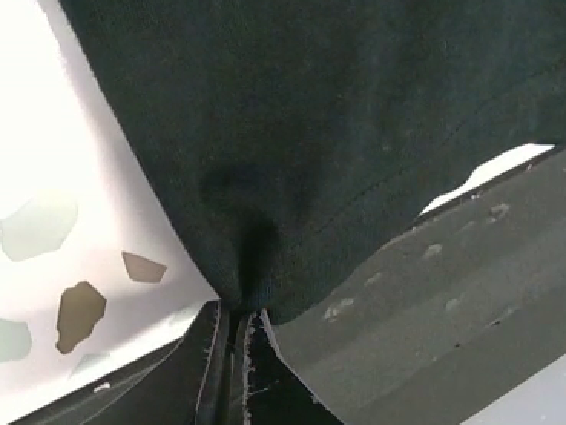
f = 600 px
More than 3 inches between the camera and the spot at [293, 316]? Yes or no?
yes
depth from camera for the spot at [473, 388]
9.8 inches
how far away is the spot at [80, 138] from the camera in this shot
5.0 inches
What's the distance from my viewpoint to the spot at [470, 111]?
7.2 inches
